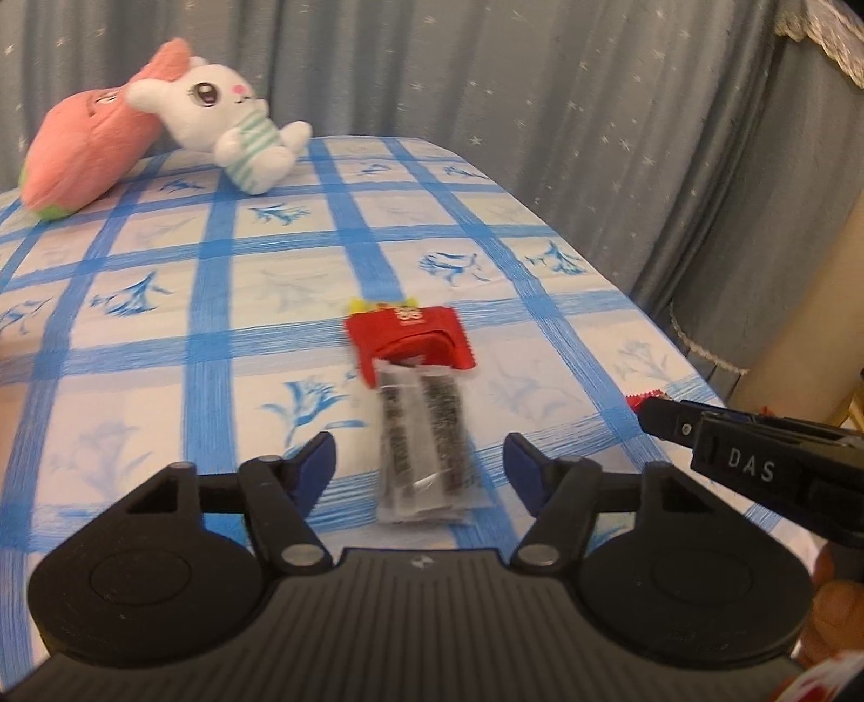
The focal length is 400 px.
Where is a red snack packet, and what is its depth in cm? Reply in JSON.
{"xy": [410, 343], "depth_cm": 21.3}
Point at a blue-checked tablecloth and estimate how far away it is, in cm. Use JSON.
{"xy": [215, 302], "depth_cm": 24.0}
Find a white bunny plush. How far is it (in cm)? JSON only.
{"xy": [237, 129], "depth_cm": 30.7}
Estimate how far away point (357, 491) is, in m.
0.169
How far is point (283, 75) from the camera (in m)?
0.490
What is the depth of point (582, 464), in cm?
9.5
